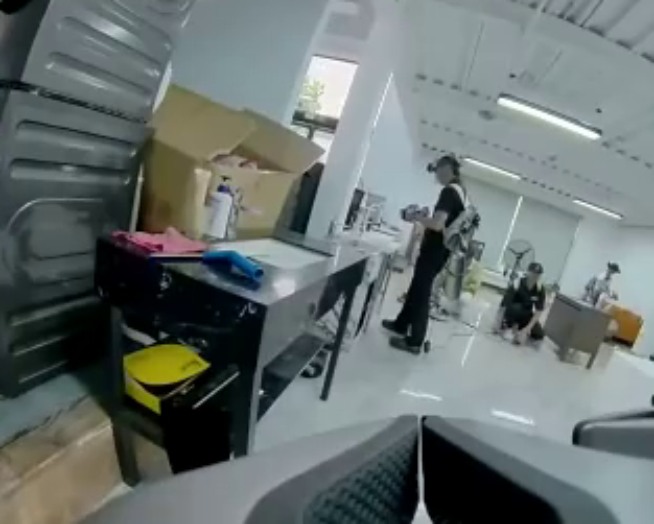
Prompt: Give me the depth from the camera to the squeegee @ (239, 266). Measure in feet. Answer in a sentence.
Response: In camera coordinates, the squeegee @ (239, 266) has a depth of 2.4 feet.

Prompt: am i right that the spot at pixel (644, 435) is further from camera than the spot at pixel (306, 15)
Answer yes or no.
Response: no

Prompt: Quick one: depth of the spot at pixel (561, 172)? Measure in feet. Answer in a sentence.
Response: Measured from the camera, the spot at pixel (561, 172) is 11.4 feet away.

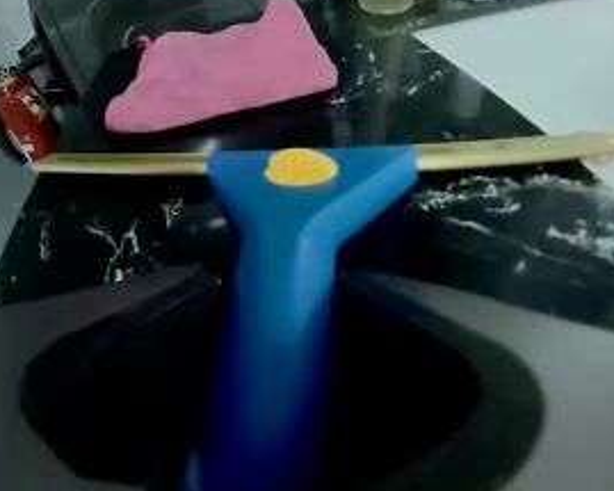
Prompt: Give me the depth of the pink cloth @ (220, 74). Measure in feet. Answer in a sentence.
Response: In camera coordinates, the pink cloth @ (220, 74) has a depth of 0.7 feet.

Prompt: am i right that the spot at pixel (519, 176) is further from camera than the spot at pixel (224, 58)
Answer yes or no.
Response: no

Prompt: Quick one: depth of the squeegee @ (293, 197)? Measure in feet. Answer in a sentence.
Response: Measured from the camera, the squeegee @ (293, 197) is 0.4 feet away.

